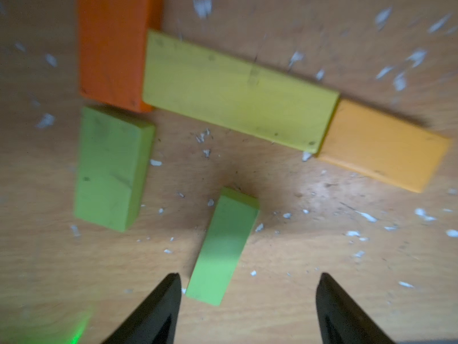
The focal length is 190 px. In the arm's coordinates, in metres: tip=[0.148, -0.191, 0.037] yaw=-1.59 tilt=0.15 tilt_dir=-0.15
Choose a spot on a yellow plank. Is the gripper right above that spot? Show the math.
Yellow plank: at (236, 92)
Spot straight below the gripper: (243, 250)
Error right in the image ~ -0.003 m
Error up in the image ~ 0.083 m
Image right, in the arm's axes = (cos(yaw), sin(yaw)) = (cos(-1.59), sin(-1.59)) = (-0.019, -1.000)
Image up, in the arm's axes = (-sin(yaw), cos(yaw)) = (1.000, -0.019)
Move = error right * image right + error up * image up = -0.003 * (-0.019, -1.000) + 0.083 * (1.000, -0.019) = (0.083, 0.001) m
Target = tip + move = (0.148, -0.191) + (0.083, 0.001) = (0.231, -0.190) m
Length of the move = sqrt(0.083**2 + 0.001**2) = 0.083 m
Lined up (within 0.02 m)? 0.083 >= 0.02, so no
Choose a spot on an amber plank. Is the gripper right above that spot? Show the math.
Amber plank: at (385, 145)
Spot straight below the gripper: (243, 250)
Error right in the image ~ 0.070 m
Error up in the image ~ 0.060 m
Image right, in the arm's axes = (cos(yaw), sin(yaw)) = (cos(-1.59), sin(-1.59)) = (-0.019, -1.000)
Image up, in the arm's axes = (-sin(yaw), cos(yaw)) = (1.000, -0.019)
Move = error right * image right + error up * image up = 0.070 * (-0.019, -1.000) + 0.060 * (1.000, -0.019) = (0.059, -0.071) m
Target = tip + move = (0.148, -0.191) + (0.059, -0.071) = (0.207, -0.262) m
Length of the move = sqrt(0.059**2 + (-0.071)**2) = 0.092 m
Lined up (within 0.02 m)? 0.092 >= 0.02, so no
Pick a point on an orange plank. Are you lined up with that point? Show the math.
Orange plank: at (111, 53)
Spot straight below the gripper: (243, 250)
Error right in the image ~ -0.058 m
Error up in the image ~ 0.098 m
Image right, in the arm's axes = (cos(yaw), sin(yaw)) = (cos(-1.59), sin(-1.59)) = (-0.019, -1.000)
Image up, in the arm's axes = (-sin(yaw), cos(yaw)) = (1.000, -0.019)
Move = error right * image right + error up * image up = -0.058 * (-0.019, -1.000) + 0.098 * (1.000, -0.019) = (0.099, 0.056) m
Target = tip + move = (0.148, -0.191) + (0.099, 0.056) = (0.247, -0.135) m
Length of the move = sqrt(0.099**2 + 0.056**2) = 0.114 m
Lined up (within 0.02 m)? 0.114 >= 0.02, so no
